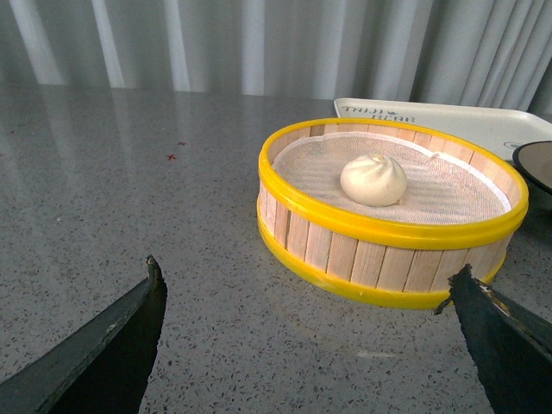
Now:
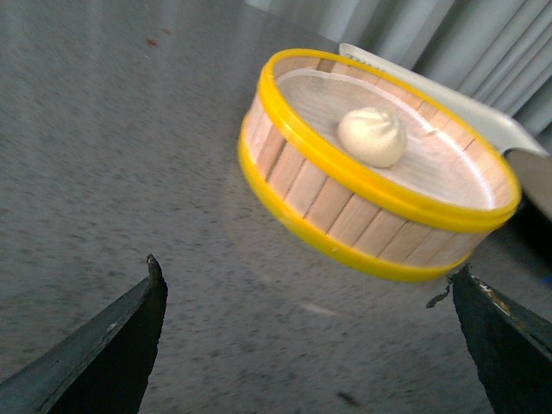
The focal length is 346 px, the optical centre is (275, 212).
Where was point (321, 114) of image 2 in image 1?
[324, 173]
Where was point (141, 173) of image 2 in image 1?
[180, 271]
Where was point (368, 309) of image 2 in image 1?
[407, 342]
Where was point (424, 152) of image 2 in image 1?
[431, 176]
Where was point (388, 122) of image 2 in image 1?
[381, 165]
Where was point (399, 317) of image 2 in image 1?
[441, 343]
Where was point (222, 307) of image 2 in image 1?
[267, 372]
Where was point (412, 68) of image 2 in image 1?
[409, 98]
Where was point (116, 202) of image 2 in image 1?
hidden
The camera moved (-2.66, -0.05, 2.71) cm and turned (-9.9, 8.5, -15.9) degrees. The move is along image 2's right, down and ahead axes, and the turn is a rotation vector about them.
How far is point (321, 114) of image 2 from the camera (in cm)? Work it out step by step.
Same point in image 1: (324, 173)
Lens distortion: small
Without the rotation = (324, 173) rotated by (9.9, -8.5, 15.9) degrees = (291, 121)
Disparity in x = 291 - 321 = -30 px
Pixels from centre = 291 - 275 = 16 px
Depth = (focal length × move right - pixels from centre × move ahead) / disparity = (346 × (-2.66) - 16 × 2.71) / (-30) = (-920.36 - 43.36) / (-30) = -963.72 / (-30) = 32.1 cm
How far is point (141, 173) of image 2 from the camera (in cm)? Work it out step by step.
Same point in image 1: (180, 271)
Lens distortion: small
Without the rotation = (180, 271) rotated by (9.9, -8.5, 15.9) degrees = (119, 176)
Disparity in x = 119 - 141 = -22 px
Pixels from centre = 119 - 275 = -156 px
Depth = (focal length × move right - pixels from centre × move ahead) / disparity = (346 × (-2.66) - (-156) × 2.71) / (-22) = (-920.36 - (-422.76)) / (-22) = -497.6 / (-22) = 22.6 cm
